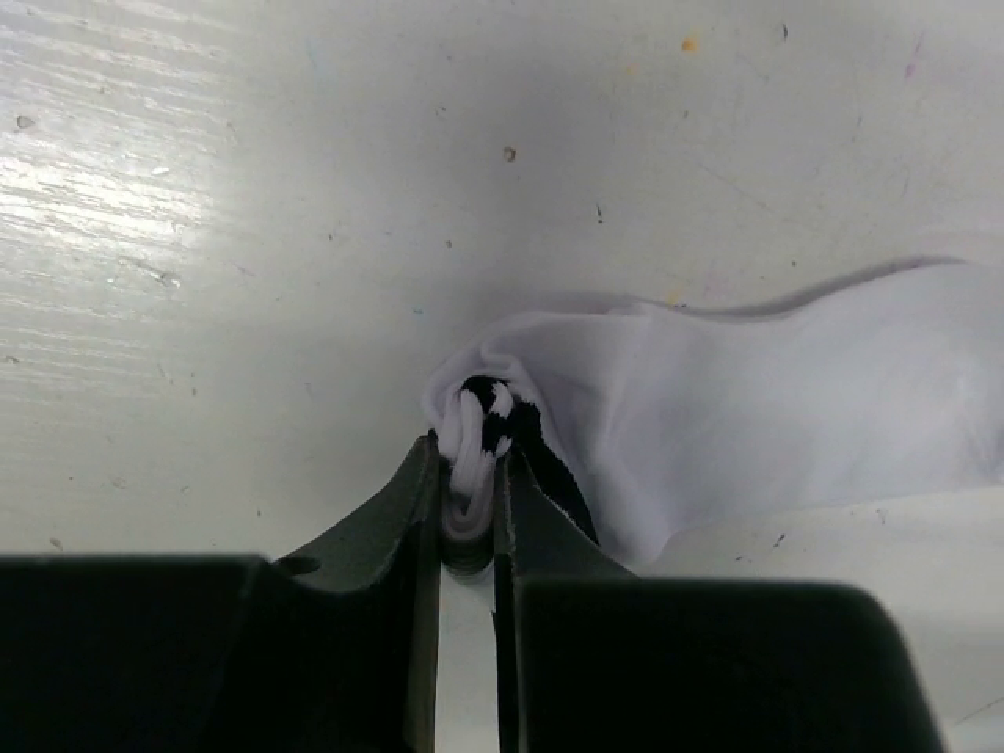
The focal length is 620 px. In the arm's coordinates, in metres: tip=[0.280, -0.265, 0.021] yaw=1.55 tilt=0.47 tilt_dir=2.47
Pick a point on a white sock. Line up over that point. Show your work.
White sock: pixel (684, 419)
Where the gripper would land: (462, 424)
Offset right in the image ≈ 0.065 m
Offset up in the image ≈ -0.009 m
Image right, in the arm's axes = (cos(yaw), sin(yaw)) = (cos(1.55), sin(1.55)) = (0.021, 1.000)
Image up, in the arm's axes = (-sin(yaw), cos(yaw)) = (-1.000, 0.021)
Move = offset right × image right + offset up × image up = 0.065 × (0.021, 1.000) + (-0.009) × (-1.000, 0.021) = (0.010, 0.065) m
New position = tip + move = (0.280, -0.265) + (0.010, 0.065) = (0.290, -0.200) m
Length of the move = √(0.010² + 0.065²) = 0.066 m
Lined up before the move (within 0.02 m)? 0.066 ≥ 0.02, so no
